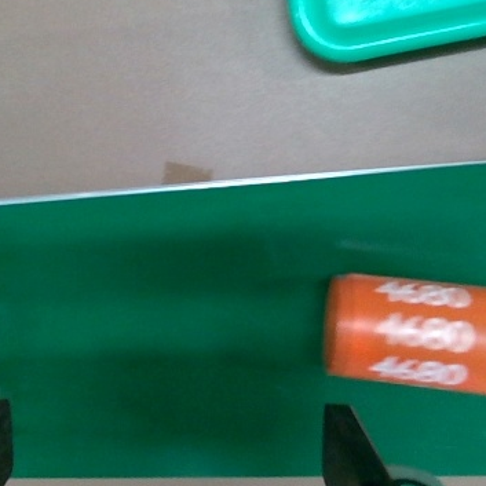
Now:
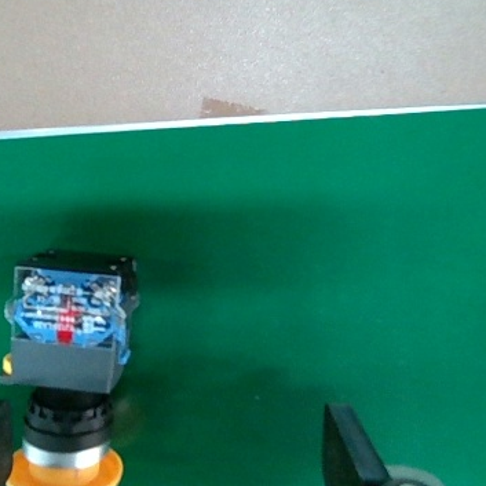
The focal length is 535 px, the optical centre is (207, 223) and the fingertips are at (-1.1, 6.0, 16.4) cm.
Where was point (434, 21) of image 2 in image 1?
[336, 100]
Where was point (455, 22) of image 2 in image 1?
[352, 101]
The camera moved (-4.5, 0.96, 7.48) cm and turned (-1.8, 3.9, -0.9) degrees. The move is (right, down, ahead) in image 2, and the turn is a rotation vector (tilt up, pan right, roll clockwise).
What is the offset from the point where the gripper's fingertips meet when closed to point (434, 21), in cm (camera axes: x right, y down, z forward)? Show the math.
In image 1: (336, 100)
Lens distortion: small
With the camera's turn undone = (336, 100) rotated by (1.8, -3.9, 0.9) degrees = (301, 86)
Shift in x = 301 − 434 = -133 px
Pixels from centre = 301 − 207 = 94 px
Depth = (focal length × move right − pixels from centre × move ahead) ÷ shift = (535 × (-4.5) − 94 × 7.48) ÷ (-133) = (-2407.5 − 703.12) ÷ (-133) = -3110.62 ÷ (-133) = 23.4 cm
Right of the camera ≈ 10.0 cm
Down from the camera ≈ -9.0 cm
Offset = (right, down, depth) − fingertips = (10.0, -9.0, 23.4) − (-1.1, 6.0, 16.4) = (11.1, -15.0, 7.0) cm
Between the fingers? no
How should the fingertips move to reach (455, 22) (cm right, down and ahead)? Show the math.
In image 1: (352, 101)
Lens distortion: small
With the camera's turn undone = (352, 101) rotated by (1.8, -3.9, 0.9) degrees = (316, 87)
Shift in x = 316 − 455 = -139 px
Pixels from centre = 316 − 207 = 109 px
Depth = (focal length × move right − pixels from centre × move ahead) ÷ shift = (535 × (-4.5) − 109 × 7.48) ÷ (-139) = (-2407.5 − 815.32) ÷ (-139) = -3222.82 ÷ (-139) = 23.2 cm
Right of the camera ≈ 10.9 cm
Down from the camera ≈ -8.8 cm
Offset = (right, down, depth) − fingertips = (10.9, -8.8, 23.2) − (-1.1, 6.0, 16.4) = (12.0, -14.8, 6.8) cm
Between the fingers? no
